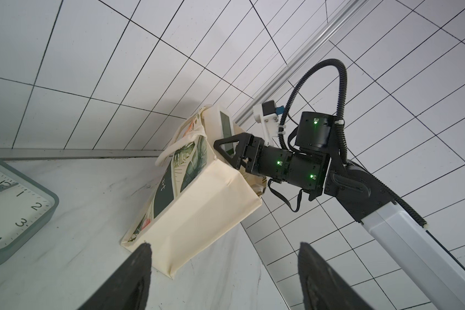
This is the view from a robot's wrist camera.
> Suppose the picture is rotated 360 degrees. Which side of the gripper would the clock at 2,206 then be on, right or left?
Left
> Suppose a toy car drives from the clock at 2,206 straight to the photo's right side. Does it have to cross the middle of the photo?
Yes
